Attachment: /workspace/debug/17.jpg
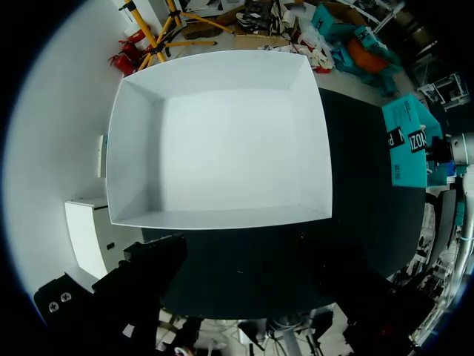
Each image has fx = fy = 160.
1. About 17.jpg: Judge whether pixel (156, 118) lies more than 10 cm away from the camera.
yes
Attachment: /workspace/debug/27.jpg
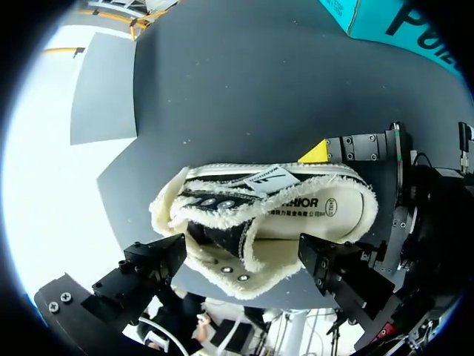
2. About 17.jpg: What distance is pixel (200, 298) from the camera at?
The distance from the camera to pixel (200, 298) is 34.9 cm.
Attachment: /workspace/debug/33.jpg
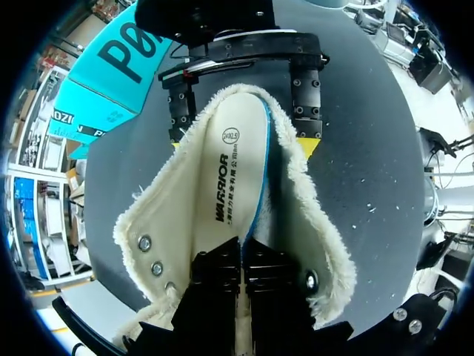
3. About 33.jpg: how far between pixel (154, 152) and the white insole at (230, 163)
The actual distance between pixel (154, 152) and the white insole at (230, 163) is close to 14.3 cm.
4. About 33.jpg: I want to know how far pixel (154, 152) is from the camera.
The distance between the lens and pixel (154, 152) is 18.2 cm.
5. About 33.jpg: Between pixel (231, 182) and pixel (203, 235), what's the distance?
Taking depth into account, pixel (231, 182) and pixel (203, 235) are 4.0 cm apart.
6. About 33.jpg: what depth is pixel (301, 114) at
Looking through the camera, pixel (301, 114) is about 9.3 cm away.
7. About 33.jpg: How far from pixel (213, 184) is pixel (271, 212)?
The distance from pixel (271, 212) to pixel (213, 184) is 4.0 cm.
